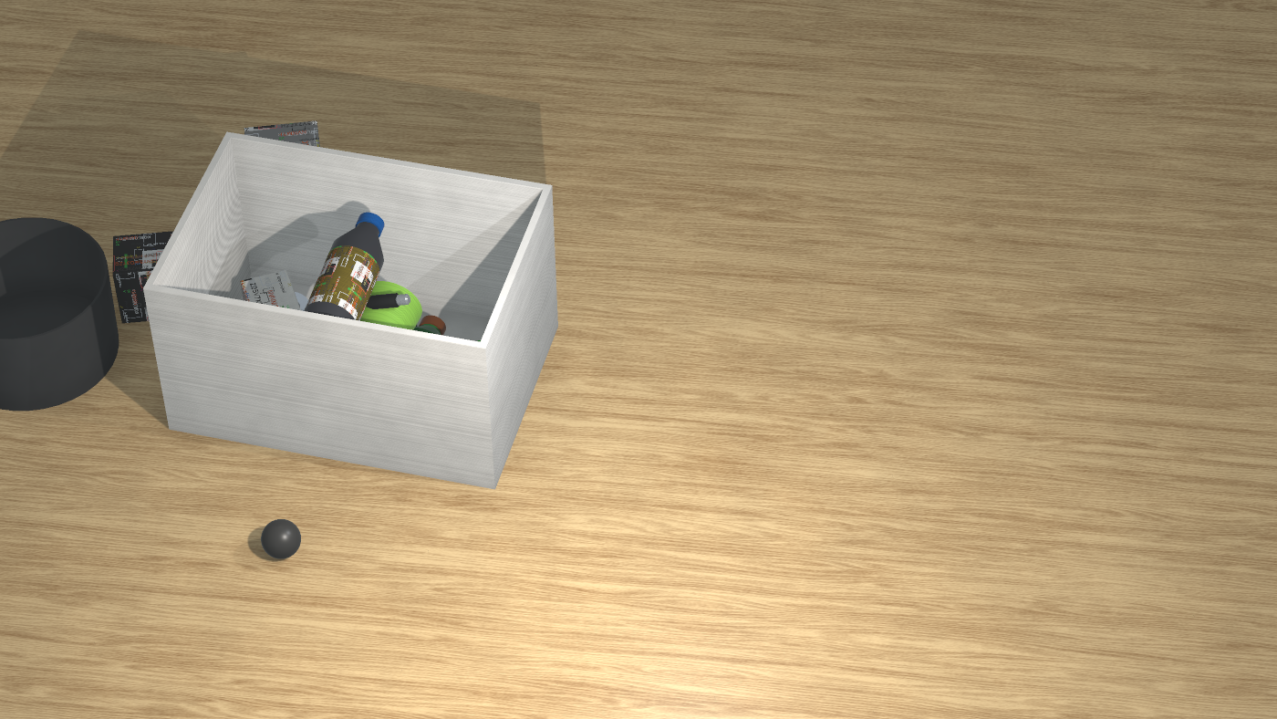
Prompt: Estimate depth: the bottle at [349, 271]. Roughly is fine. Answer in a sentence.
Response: The depth is 3.2 m.

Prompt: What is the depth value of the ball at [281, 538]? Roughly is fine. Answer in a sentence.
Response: That's 3.1 m.

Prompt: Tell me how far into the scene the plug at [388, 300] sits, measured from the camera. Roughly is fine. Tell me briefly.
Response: Maybe 3.2 m.

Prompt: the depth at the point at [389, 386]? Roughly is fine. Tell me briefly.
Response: 3.1 m.

